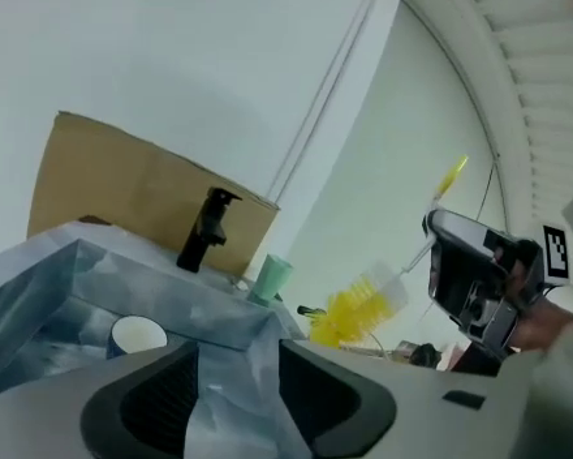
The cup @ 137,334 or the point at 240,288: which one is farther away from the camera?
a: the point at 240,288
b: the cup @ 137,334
a
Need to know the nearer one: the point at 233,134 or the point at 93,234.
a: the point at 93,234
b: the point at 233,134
a
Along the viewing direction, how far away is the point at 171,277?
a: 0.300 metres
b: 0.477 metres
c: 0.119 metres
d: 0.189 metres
a
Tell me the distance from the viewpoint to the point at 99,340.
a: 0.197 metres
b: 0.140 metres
a
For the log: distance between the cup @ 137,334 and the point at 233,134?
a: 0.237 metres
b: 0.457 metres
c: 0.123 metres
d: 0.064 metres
b
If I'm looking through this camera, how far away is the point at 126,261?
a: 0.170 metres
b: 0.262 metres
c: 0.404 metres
b
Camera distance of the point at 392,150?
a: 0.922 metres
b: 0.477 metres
a
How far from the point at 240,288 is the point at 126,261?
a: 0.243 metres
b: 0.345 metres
a
